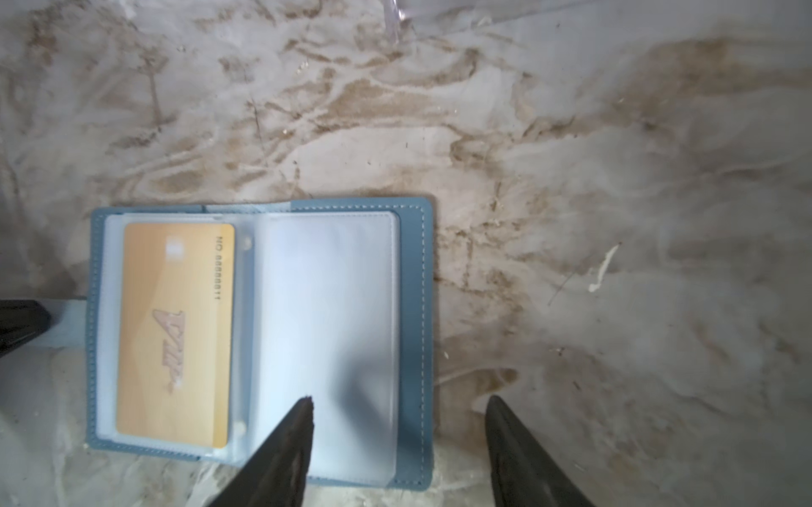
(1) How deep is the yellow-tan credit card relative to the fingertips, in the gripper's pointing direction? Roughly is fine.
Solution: Something like 0.03 m.
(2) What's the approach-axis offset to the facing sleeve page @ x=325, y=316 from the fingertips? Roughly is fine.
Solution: 0.03 m.
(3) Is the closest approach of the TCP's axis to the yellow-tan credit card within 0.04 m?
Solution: no
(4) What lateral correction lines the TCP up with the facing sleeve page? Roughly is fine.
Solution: About 0.03 m to the left.
